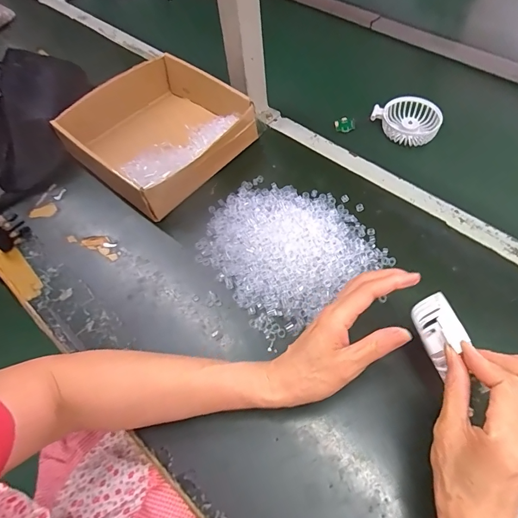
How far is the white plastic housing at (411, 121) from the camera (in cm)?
61.7
